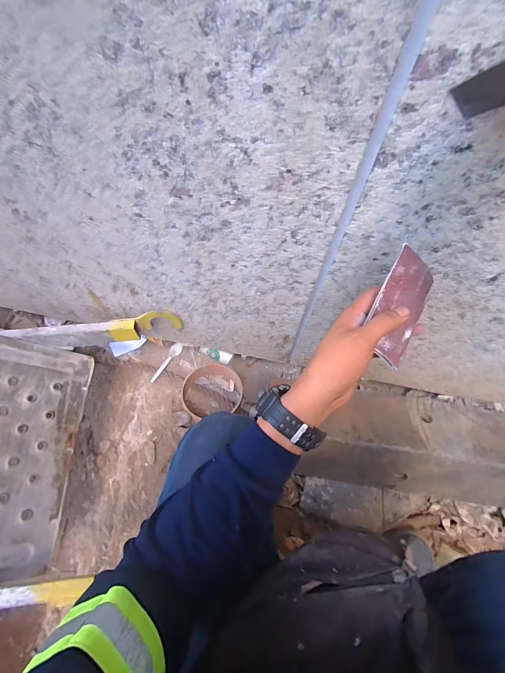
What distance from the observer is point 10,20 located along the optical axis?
25.4cm

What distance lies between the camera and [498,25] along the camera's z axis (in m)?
0.20

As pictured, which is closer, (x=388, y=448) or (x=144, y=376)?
(x=388, y=448)

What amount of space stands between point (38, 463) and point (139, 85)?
65.9 centimetres

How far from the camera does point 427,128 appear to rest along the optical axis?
262 mm

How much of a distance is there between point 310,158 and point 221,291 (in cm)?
29.8

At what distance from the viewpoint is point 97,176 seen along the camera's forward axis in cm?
38.1

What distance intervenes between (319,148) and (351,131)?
0.03 metres

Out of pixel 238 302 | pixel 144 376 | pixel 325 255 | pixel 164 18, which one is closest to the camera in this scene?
pixel 164 18

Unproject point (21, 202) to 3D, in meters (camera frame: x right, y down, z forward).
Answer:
(-0.346, -0.202, 0.451)

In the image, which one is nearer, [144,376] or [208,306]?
[208,306]

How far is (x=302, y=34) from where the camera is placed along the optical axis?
0.22 meters

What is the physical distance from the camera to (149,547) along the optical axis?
0.985ft

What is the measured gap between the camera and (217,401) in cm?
85.7

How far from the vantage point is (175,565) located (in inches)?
11.52

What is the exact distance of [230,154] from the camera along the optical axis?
1.046 feet

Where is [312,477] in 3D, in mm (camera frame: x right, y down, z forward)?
(144, 333, 737)

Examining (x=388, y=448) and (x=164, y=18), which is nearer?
(x=164, y=18)

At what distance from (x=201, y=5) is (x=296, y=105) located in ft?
0.33

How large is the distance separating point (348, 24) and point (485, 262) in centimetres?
31.4

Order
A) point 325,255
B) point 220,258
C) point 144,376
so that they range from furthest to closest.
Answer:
1. point 144,376
2. point 220,258
3. point 325,255

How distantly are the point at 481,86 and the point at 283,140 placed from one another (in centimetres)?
16.2

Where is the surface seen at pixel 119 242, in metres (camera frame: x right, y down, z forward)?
(-0.216, -0.155, 0.492)
